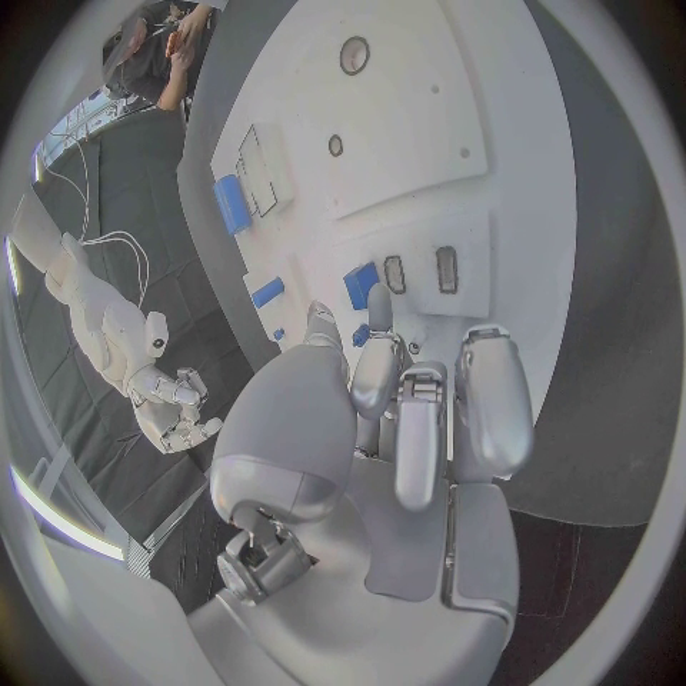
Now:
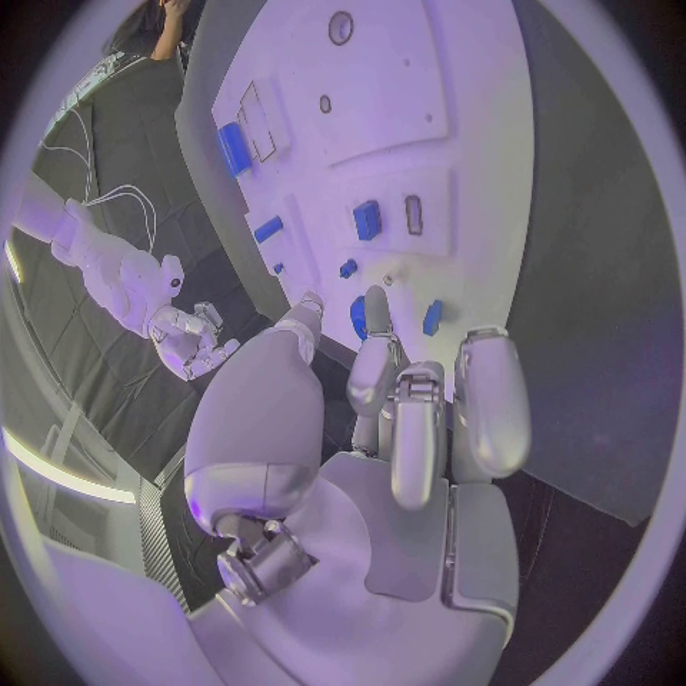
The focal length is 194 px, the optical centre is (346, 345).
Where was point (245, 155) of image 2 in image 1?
[243, 210]
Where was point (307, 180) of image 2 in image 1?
[313, 237]
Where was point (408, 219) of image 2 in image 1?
[439, 275]
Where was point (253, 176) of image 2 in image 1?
[252, 234]
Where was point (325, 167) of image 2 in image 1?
[334, 220]
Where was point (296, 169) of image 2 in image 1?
[300, 224]
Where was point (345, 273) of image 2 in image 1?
[358, 341]
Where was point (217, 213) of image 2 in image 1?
[216, 274]
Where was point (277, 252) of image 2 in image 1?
[278, 316]
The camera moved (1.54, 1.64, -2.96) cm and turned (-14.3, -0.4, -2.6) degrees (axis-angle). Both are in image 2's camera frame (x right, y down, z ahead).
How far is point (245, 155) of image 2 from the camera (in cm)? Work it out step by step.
Same point in image 1: (243, 210)
Lens distortion: too large to triangulate
Depth by eye: about 19.4 cm
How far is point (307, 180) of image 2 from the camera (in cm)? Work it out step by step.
Same point in image 1: (313, 237)
Lens distortion: too large to triangulate
Depth by eye: about 17.4 cm
